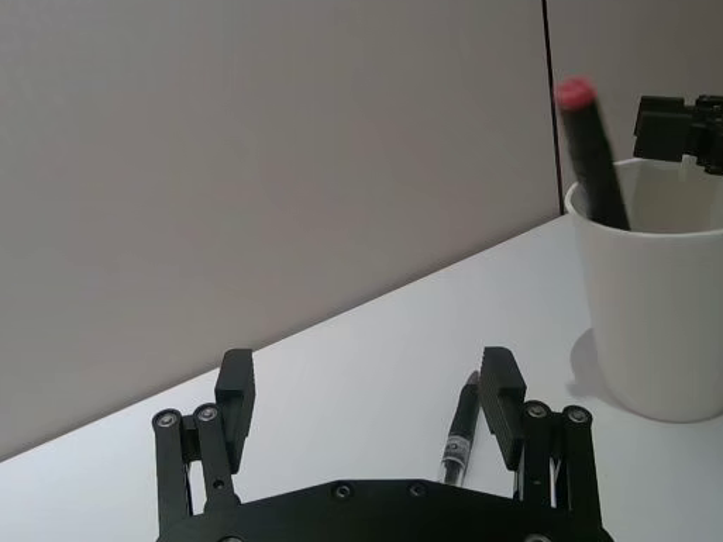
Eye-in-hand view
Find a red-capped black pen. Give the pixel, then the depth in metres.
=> (591,147), 0.24 m
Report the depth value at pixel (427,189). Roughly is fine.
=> Approx. 0.45 m.
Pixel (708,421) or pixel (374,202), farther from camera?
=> Pixel (374,202).
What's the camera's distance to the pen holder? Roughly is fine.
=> Approx. 0.23 m.
